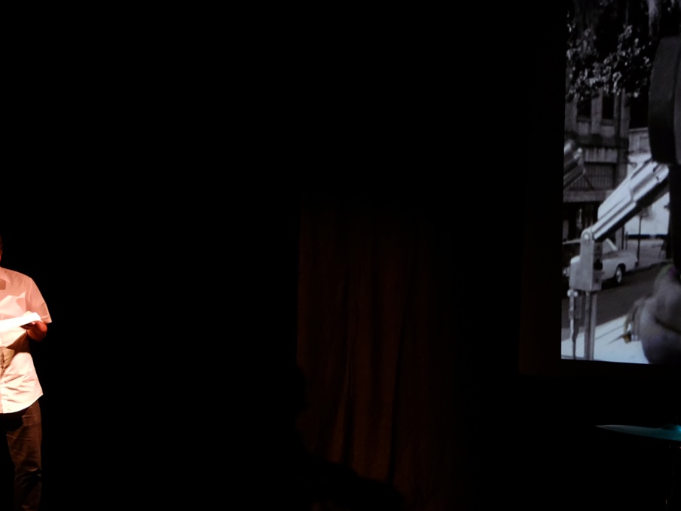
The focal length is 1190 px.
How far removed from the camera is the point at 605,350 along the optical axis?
580cm

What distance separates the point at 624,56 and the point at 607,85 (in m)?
0.17

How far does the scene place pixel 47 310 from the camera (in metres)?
6.09

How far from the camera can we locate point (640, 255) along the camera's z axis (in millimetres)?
5650

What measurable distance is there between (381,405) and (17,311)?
2237mm

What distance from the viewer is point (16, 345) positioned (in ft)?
18.8

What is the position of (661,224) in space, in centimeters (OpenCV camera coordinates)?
(153, -15, 557)

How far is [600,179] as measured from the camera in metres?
5.89

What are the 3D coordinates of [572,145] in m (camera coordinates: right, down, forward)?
(1.19, -0.57, 6.04)

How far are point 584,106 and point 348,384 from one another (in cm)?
226

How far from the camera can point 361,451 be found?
7072 millimetres

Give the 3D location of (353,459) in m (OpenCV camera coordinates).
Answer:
(0.08, 1.22, 7.11)

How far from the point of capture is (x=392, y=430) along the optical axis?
6.96m

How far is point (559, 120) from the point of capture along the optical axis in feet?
20.1

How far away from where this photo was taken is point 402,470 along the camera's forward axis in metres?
6.93
